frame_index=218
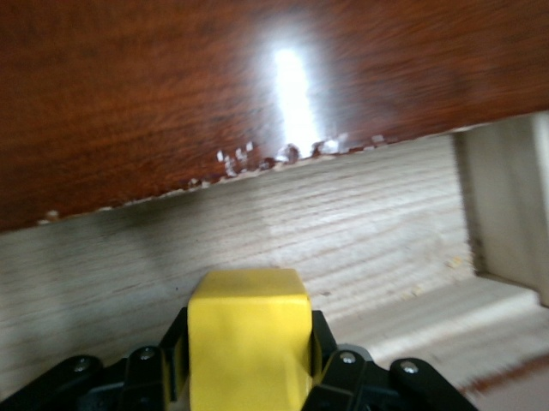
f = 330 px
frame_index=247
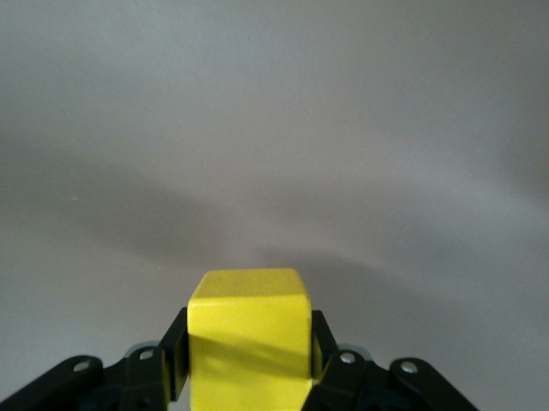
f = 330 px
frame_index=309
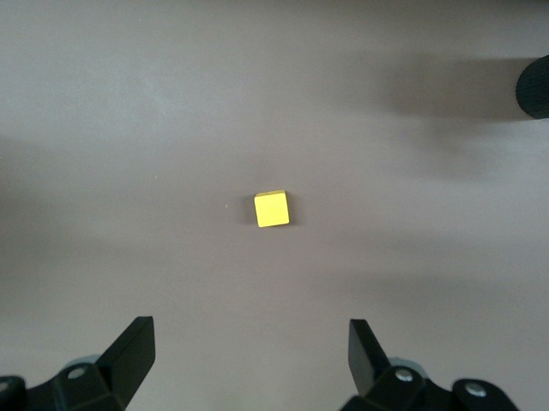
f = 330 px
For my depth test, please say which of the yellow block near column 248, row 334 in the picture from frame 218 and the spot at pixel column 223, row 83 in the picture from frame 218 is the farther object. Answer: The yellow block near column 248, row 334 in the picture from frame 218 is the more distant one.
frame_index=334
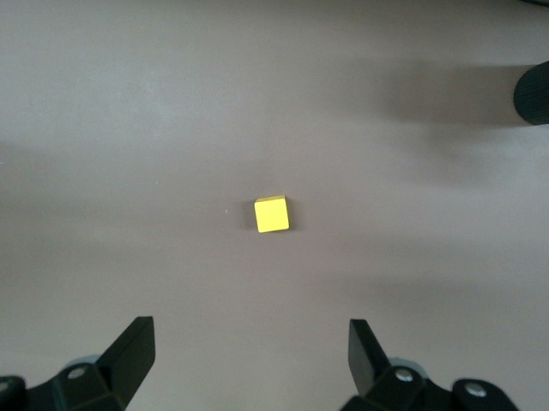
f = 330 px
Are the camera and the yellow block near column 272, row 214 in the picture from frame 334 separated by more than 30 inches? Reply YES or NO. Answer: NO.
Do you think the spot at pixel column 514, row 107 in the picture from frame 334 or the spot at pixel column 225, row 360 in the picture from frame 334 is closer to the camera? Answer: The spot at pixel column 514, row 107 in the picture from frame 334 is closer to the camera.
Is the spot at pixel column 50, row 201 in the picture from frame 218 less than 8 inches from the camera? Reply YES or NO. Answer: YES.
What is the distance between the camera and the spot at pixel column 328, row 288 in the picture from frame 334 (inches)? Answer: The camera is 23.2 inches from the spot at pixel column 328, row 288 in the picture from frame 334.
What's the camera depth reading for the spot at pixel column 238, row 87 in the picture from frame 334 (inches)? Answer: It's roughly 21.3 inches from the lens.
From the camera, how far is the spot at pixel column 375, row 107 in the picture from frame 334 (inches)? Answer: Roughly 21.3 inches from the viewpoint.
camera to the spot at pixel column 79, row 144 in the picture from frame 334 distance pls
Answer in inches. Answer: Maybe 22.1 inches.
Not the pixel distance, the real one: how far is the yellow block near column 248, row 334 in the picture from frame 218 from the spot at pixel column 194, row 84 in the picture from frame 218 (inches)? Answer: Approximately 3.8 inches.
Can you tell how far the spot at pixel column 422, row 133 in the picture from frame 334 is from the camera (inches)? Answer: The depth is 21.4 inches.
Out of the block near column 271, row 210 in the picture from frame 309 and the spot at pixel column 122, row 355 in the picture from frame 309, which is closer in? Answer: The spot at pixel column 122, row 355 in the picture from frame 309 is nearer.
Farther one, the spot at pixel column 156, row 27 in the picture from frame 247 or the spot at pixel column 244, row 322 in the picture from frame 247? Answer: The spot at pixel column 156, row 27 in the picture from frame 247 is the more distant one.
